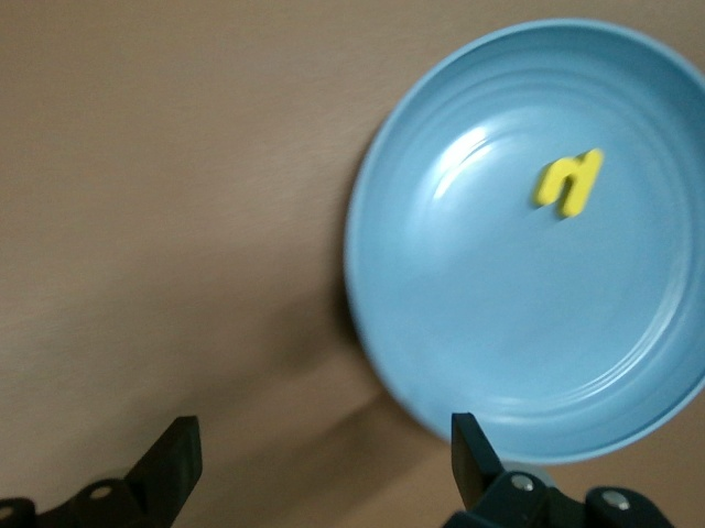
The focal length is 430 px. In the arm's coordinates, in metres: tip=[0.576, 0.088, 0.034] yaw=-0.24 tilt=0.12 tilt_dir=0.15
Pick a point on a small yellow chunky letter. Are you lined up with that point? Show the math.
Small yellow chunky letter: pixel (571, 182)
Going straight down, the gripper lands at: (322, 385)
Offset right in the picture ~ 0.120 m
Offset up in the picture ~ 0.095 m
Picture right, in the arm's axes = (cos(yaw), sin(yaw)) = (cos(-0.24), sin(-0.24)) = (0.971, -0.238)
Picture up, in the arm's axes = (-sin(yaw), cos(yaw)) = (0.238, 0.971)
Move = offset right * picture right + offset up * picture up = 0.120 * (0.971, -0.238) + 0.095 * (0.238, 0.971) = (0.139, 0.064) m
Target = tip + move = (0.576, 0.088) + (0.139, 0.064) = (0.715, 0.152) m
Length of the move = sqrt(0.139**2 + 0.064**2) = 0.153 m
Lined up (within 0.02 m)? 0.153 >= 0.02, so no
